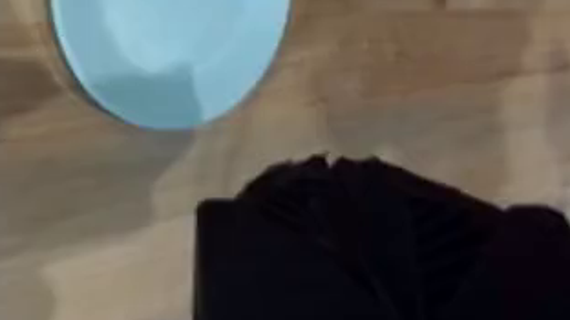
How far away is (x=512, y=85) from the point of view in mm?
460

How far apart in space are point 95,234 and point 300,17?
0.141 metres

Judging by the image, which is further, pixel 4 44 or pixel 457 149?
pixel 457 149

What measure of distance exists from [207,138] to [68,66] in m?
0.079

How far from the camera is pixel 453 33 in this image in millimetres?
405

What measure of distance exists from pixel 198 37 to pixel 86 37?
0.053 metres

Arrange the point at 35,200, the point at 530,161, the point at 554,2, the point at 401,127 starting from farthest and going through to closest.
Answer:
1. the point at 530,161
2. the point at 554,2
3. the point at 401,127
4. the point at 35,200

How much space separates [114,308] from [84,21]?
0.129 metres

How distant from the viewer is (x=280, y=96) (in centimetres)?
32.6

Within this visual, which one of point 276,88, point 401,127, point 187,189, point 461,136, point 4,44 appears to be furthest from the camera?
point 461,136

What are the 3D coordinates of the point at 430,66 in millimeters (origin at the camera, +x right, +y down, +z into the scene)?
(82, -54, 399)

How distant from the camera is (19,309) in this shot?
0.855ft

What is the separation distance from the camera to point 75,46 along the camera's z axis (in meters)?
0.240

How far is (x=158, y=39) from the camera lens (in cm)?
26.6

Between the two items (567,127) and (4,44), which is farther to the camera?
(567,127)

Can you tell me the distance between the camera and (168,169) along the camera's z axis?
0.960ft

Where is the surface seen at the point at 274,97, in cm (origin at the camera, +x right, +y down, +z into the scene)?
(-0.5, -3.0, 32.5)

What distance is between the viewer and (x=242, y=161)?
0.321m

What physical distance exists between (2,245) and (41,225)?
0.055 feet

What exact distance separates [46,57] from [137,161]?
0.063m

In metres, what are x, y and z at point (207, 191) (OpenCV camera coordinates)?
(-0.037, 0.015, 0.311)

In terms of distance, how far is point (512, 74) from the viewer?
1.500 ft

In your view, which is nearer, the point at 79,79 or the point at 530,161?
the point at 79,79
